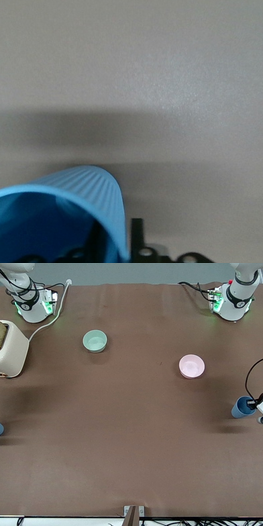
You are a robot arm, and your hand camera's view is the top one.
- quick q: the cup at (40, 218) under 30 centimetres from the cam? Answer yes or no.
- Yes.
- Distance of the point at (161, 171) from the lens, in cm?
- The depth is 20.5 centimetres.
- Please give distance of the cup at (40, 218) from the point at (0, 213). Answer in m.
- Close to 0.051 metres.
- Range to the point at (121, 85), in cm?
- I'd estimate 20.0 centimetres.
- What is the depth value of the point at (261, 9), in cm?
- 19.3 centimetres or so.
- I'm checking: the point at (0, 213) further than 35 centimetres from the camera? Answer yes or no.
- No.
